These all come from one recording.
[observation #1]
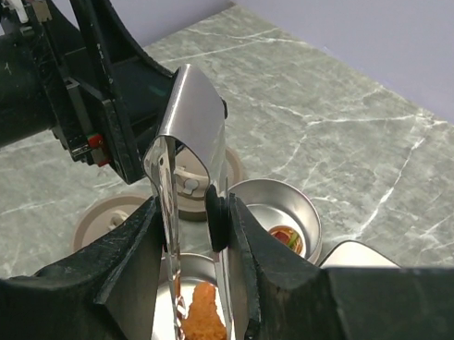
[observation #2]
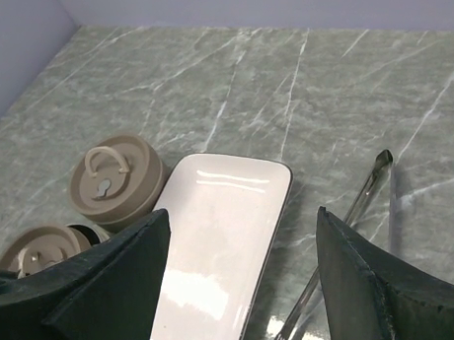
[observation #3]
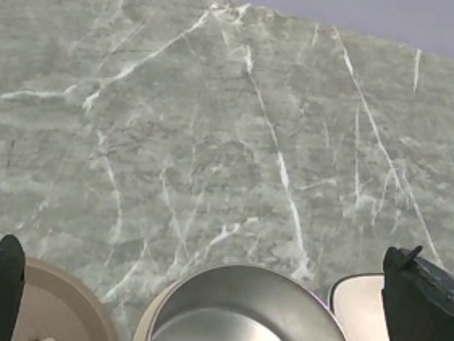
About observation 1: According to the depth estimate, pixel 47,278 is 64 millimetres from the camera.
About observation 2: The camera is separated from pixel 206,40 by 675 millimetres.
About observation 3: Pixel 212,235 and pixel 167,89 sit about 123 millimetres from each other.
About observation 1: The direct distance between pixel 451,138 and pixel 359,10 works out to 236 millimetres.
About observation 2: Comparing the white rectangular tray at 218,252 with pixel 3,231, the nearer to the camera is the white rectangular tray at 218,252.
